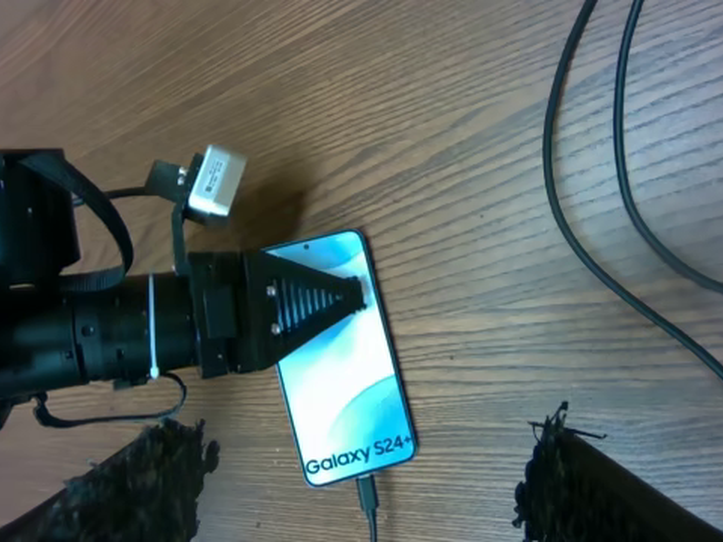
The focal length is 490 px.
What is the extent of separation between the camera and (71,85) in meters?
0.485

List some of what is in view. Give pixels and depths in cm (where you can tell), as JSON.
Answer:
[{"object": "charger cable", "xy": [663, 250]}, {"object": "small white connector", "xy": [211, 178], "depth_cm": 27.9}]

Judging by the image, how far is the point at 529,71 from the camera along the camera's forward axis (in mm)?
277

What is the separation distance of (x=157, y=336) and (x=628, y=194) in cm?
25.8

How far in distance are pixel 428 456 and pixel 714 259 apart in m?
0.204

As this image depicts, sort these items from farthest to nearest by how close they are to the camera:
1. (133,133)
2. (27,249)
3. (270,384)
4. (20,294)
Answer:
(133,133) > (270,384) > (20,294) > (27,249)

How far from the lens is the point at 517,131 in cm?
28.3

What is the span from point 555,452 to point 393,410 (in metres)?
0.243

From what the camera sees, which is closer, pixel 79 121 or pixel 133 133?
pixel 133 133

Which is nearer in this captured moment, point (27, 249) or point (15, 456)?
point (27, 249)

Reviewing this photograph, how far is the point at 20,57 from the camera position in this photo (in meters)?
0.526

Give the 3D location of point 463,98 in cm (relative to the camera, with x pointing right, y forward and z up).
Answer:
(6.2, 29.7, 10.6)

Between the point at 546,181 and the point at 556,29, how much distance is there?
8.5 cm

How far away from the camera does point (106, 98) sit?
0.461m

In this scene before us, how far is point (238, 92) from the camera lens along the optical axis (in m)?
0.382

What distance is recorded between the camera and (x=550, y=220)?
0.911ft

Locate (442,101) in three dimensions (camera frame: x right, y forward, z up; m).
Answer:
(0.050, 0.304, 0.106)

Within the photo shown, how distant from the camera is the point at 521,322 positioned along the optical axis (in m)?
0.289
